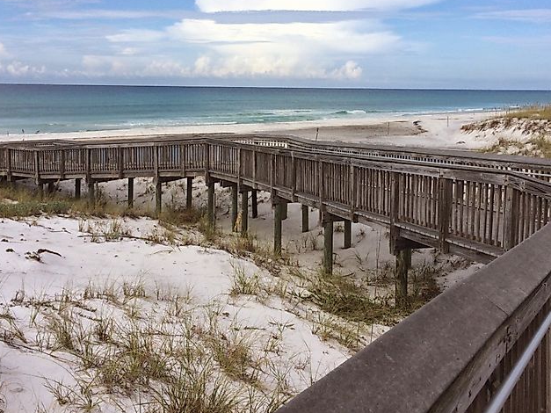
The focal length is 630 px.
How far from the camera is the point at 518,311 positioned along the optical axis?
7.38 feet

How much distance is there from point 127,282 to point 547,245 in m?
6.15

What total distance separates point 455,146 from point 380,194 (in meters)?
21.7

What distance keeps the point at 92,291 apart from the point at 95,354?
2166 millimetres

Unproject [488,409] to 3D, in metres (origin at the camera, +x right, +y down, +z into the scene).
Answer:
(0.61, 0.59, 1.82)

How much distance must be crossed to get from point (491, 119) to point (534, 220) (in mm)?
30018

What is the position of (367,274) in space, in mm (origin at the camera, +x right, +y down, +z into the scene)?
(1935, 1428, 13184)

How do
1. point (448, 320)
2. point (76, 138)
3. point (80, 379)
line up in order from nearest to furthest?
point (448, 320), point (80, 379), point (76, 138)

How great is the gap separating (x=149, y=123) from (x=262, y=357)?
65.5 meters

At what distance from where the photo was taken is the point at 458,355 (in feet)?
5.44

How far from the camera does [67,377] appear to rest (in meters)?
4.88

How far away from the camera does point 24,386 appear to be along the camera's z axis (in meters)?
4.62

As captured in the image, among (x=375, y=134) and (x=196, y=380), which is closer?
(x=196, y=380)

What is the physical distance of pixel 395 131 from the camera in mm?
50239

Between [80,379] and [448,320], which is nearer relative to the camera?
[448,320]

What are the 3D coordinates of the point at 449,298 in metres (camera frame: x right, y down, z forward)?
(0.53, 0.28, 1.92)

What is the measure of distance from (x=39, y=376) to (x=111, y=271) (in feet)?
13.2

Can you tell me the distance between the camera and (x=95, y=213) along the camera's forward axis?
14.1 metres

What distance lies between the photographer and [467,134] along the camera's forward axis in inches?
1437

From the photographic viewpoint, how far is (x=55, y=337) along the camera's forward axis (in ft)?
18.4

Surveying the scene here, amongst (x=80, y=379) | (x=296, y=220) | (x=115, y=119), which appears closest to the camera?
(x=80, y=379)

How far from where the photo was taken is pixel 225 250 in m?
11.3

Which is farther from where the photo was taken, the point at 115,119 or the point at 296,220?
the point at 115,119
